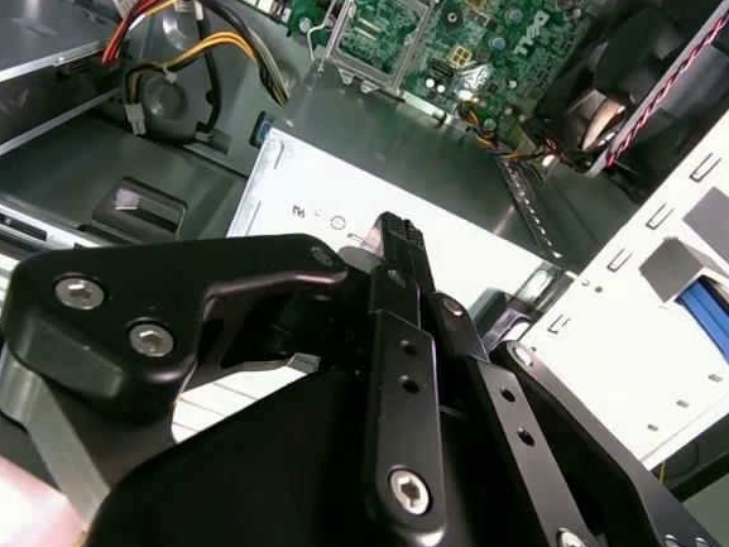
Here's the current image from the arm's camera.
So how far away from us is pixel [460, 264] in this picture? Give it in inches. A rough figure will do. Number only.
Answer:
9
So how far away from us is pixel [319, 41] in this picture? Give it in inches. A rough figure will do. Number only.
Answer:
12
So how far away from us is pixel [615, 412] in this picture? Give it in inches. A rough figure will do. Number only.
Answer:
19
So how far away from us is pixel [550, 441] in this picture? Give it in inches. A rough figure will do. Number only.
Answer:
4
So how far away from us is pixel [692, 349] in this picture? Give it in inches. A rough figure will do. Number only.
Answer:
18
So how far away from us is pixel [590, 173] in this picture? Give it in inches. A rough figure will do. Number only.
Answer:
8
